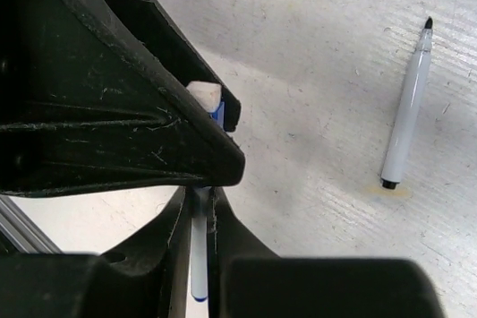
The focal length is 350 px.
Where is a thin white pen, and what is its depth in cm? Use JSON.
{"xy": [418, 69], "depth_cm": 17.3}
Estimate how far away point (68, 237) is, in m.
0.364
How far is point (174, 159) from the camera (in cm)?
11.9
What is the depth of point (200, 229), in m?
0.149
